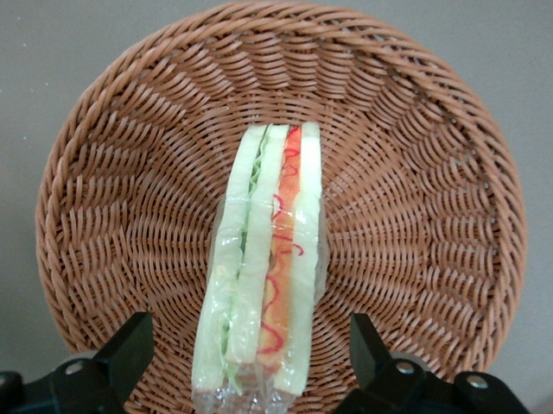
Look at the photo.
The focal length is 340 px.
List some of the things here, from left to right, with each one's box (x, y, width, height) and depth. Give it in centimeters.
1. brown wicker basket: [36, 3, 490, 409]; 23.2 cm
2. wrapped sandwich: [192, 122, 135, 291]; 14.7 cm

